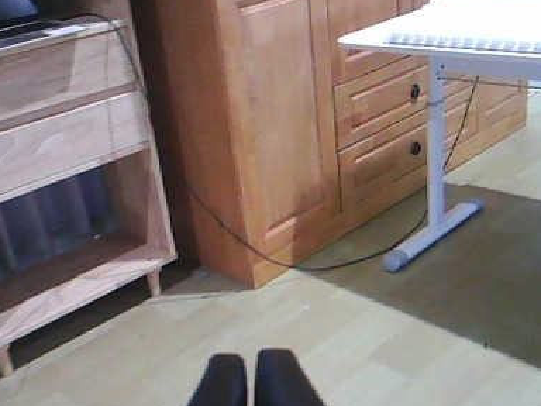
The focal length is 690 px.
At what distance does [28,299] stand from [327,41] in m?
1.055

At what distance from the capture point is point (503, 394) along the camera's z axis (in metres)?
1.476

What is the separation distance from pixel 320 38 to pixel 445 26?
40.9cm

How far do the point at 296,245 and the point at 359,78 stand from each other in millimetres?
528

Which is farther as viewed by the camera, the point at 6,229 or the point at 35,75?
the point at 6,229

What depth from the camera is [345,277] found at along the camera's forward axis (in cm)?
196.5

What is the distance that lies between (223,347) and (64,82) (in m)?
0.739

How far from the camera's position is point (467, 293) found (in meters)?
1.828

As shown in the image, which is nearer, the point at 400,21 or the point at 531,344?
the point at 531,344

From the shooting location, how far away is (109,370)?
168.8 cm

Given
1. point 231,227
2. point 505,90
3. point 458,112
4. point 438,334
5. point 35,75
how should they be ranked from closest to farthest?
point 35,75
point 438,334
point 231,227
point 458,112
point 505,90

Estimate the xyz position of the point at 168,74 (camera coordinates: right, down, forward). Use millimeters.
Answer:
(-272, -341, 1855)

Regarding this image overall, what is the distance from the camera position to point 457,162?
8.474 ft

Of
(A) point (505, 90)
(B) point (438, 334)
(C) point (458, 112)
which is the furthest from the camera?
(A) point (505, 90)

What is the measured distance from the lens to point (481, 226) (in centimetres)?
215.9

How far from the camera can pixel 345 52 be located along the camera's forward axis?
1997mm

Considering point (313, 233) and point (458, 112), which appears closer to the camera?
point (313, 233)

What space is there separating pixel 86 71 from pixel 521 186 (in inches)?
59.22

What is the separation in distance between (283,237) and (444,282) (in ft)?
1.495

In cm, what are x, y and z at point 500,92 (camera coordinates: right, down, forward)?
(86.7, -41.6, 268.9)

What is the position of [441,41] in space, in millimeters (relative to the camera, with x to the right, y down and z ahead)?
(374, -353, 1559)

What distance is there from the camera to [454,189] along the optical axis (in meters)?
2.419

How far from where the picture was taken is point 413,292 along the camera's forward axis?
6.106 ft
